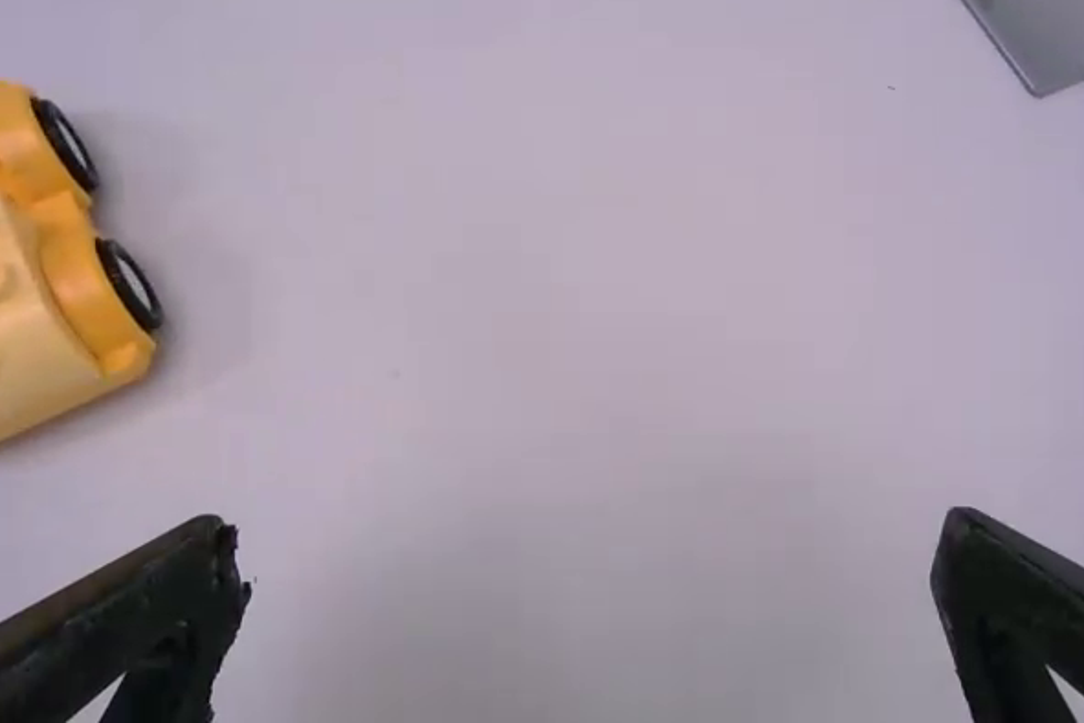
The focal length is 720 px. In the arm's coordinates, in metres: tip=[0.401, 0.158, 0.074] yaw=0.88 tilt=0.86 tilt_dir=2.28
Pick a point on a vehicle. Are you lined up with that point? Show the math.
Vehicle: at (57, 261)
Where the gripper would land, going straight down: (511, 572)
Error right in the image ≈ -0.116 m
Error up in the image ≈ 0.069 m
Image right, in the arm's axes = (cos(yaw), sin(yaw)) = (cos(0.88), sin(0.88)) = (0.637, 0.771)
Image up, in the arm's axes = (-sin(yaw), cos(yaw)) = (-0.771, 0.637)
Move = error right · image right + error up · image up = -0.116 · (0.637, 0.771) + 0.069 · (-0.771, 0.637) = (-0.127, -0.045) m
Target = tip + move = (0.401, 0.158) + (-0.127, -0.045) = (0.274, 0.113) m
Length of the move = √((-0.127)² + (-0.045)²) = 0.135 m
Lined up (within 0.02 m)? 0.135 ≥ 0.02, so no
